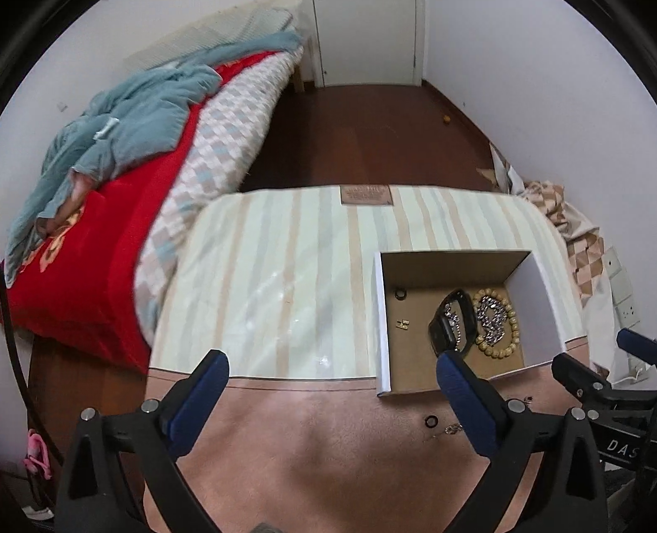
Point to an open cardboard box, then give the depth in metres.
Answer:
(381, 320), 0.190 metres

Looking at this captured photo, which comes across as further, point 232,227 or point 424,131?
point 424,131

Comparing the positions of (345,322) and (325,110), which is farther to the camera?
(325,110)

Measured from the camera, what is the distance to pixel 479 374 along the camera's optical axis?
21.6cm

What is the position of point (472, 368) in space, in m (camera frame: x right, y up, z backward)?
(0.151, -0.106, -0.220)

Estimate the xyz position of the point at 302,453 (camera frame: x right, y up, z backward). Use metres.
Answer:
(-0.026, -0.177, -0.194)

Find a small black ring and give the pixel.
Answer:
(399, 292)

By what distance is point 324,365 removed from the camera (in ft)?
0.791

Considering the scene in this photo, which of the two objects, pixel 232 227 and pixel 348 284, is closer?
pixel 348 284

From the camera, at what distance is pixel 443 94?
147.9cm

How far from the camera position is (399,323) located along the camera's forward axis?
0.842 ft

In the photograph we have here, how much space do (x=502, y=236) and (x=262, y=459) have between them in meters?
0.409

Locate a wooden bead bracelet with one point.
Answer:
(512,323)

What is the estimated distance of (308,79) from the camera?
1761mm

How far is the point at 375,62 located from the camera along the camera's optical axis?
1.613 m

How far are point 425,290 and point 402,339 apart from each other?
0.213ft

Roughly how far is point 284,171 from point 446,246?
1.012m

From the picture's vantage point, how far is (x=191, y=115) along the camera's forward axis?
51.2 centimetres

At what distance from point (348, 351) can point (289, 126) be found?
1.533m

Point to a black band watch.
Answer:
(447, 327)

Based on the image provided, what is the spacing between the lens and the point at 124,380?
2.092 ft
